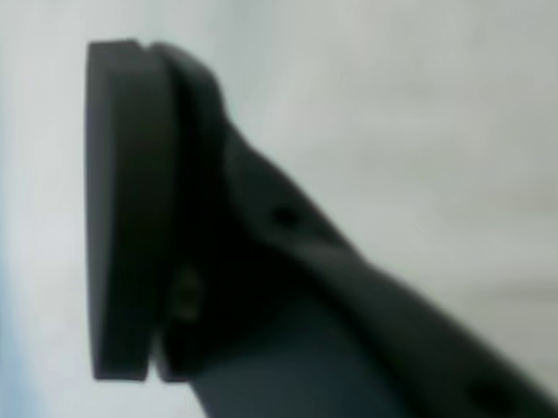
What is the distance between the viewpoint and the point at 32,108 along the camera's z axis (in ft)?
0.546

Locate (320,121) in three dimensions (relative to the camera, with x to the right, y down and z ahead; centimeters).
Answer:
(0.8, -2.0, 18.5)

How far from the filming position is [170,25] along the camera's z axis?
0.576 ft

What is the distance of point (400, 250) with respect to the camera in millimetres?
190

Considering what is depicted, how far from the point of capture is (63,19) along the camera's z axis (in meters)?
0.169

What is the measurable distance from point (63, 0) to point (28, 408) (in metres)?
0.090

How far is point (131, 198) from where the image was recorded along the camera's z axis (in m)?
0.090

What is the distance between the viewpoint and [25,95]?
16.6cm

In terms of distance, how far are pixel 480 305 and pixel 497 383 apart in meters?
0.125

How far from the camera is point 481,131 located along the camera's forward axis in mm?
196

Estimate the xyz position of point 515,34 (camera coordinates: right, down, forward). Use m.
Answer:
(0.051, -0.040, 0.199)

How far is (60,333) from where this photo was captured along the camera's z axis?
0.551ft

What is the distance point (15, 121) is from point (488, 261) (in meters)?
0.109

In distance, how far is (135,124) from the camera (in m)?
0.092

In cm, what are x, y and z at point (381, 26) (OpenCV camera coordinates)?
(2.2, -4.2, 19.0)
